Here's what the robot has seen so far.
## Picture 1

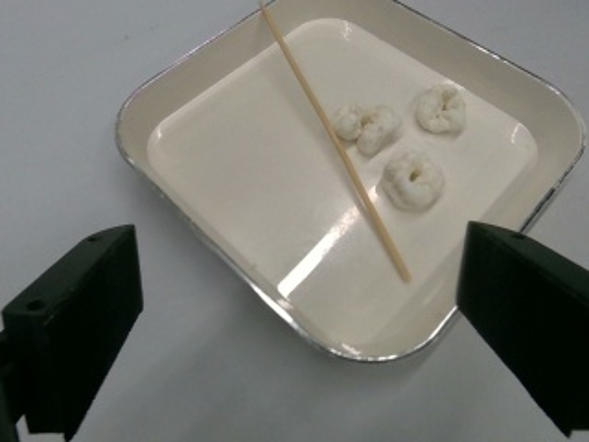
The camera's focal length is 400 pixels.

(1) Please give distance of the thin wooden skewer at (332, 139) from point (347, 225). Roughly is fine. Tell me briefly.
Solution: It's about 4 cm.
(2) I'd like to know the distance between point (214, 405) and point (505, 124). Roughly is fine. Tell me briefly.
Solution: Looks like 17 cm.
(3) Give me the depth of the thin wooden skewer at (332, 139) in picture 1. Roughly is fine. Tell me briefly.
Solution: The camera is 18 cm from the thin wooden skewer at (332, 139) in picture 1.
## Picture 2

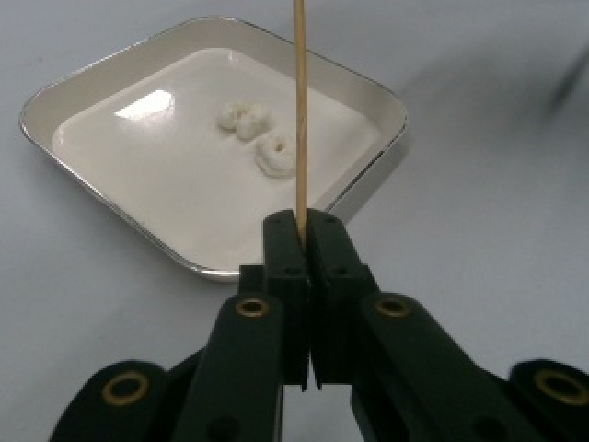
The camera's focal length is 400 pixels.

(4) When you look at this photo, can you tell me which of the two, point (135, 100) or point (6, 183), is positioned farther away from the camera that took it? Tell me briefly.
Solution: point (135, 100)
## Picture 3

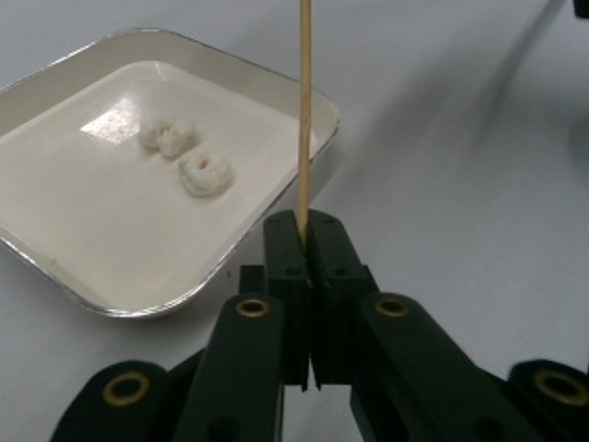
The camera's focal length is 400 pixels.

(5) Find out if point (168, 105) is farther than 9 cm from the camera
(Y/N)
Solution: Y
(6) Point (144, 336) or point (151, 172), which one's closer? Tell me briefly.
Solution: Should be point (144, 336).
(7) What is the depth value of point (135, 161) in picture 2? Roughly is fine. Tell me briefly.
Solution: 19 cm from the camera.
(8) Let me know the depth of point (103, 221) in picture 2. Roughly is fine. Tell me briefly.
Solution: The depth is 17 cm.
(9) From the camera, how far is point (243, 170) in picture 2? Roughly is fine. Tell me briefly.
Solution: I'd estimate 19 cm.
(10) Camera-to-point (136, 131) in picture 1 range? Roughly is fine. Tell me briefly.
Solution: Estimated at 17 cm.
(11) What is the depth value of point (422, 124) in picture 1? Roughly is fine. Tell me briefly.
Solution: The depth is 18 cm.
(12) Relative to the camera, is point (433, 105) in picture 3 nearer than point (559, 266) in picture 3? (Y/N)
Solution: N
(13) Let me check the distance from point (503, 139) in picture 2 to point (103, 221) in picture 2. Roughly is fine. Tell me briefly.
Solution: I'd say 22 cm.
